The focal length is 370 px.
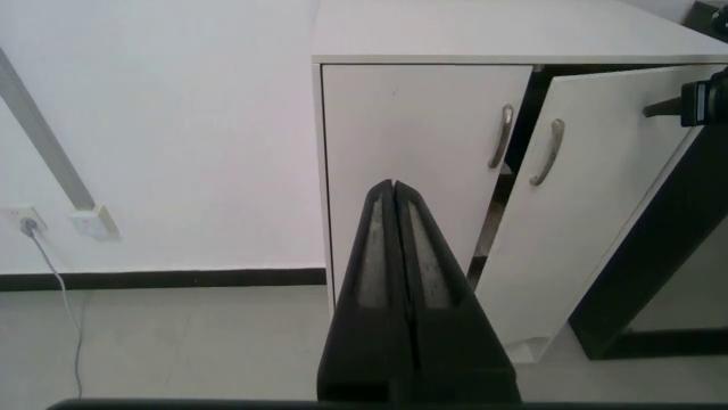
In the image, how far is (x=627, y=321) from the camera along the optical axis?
28.28 inches

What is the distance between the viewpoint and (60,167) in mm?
711

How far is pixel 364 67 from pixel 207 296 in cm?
79.7

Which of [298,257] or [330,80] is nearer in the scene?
[330,80]

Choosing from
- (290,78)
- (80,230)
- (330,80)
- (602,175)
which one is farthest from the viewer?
(80,230)

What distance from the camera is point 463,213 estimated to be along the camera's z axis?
0.51 meters

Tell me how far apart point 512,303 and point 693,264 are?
303mm

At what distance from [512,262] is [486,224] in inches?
3.46

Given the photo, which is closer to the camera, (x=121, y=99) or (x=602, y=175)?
(x=602, y=175)

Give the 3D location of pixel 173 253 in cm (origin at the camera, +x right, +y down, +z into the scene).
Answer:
(-45.3, 10.6, 89.4)

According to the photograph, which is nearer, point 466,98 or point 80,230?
point 466,98

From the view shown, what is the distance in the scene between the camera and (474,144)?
43.7cm

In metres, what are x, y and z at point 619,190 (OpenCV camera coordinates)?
(0.348, -0.025, 0.501)

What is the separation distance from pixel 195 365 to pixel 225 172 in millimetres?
445

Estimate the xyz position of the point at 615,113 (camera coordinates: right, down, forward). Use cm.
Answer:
(28.4, -10.7, 41.4)

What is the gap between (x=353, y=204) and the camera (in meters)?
0.48

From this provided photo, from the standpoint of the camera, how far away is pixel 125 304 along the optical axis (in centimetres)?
93.5

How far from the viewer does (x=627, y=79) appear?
0.39m

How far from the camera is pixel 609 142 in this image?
0.44 meters

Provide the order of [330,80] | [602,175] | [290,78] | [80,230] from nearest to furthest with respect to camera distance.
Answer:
[330,80] → [602,175] → [290,78] → [80,230]

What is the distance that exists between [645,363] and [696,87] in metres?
0.82

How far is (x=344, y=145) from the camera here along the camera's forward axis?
42.1 cm

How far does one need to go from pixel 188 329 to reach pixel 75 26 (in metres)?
0.66
